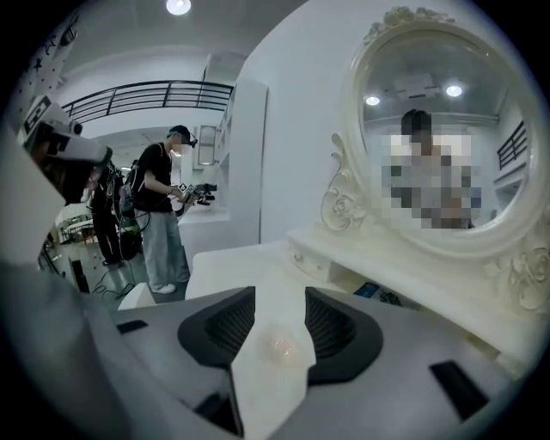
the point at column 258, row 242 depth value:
111.2 centimetres
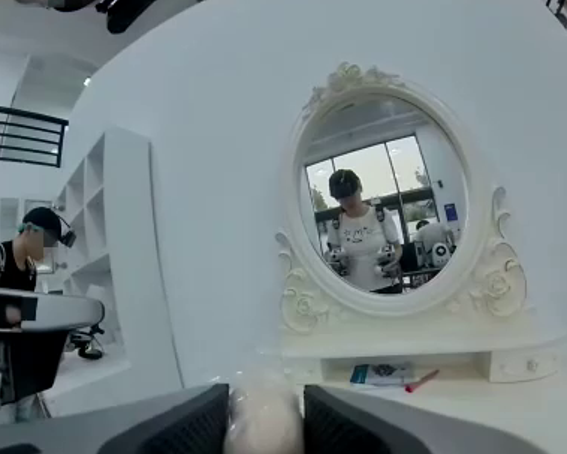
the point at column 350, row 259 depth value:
61.5 centimetres
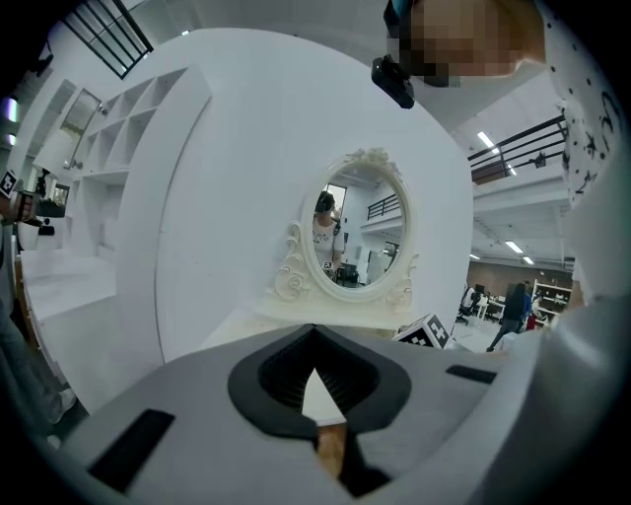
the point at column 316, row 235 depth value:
61.3 centimetres
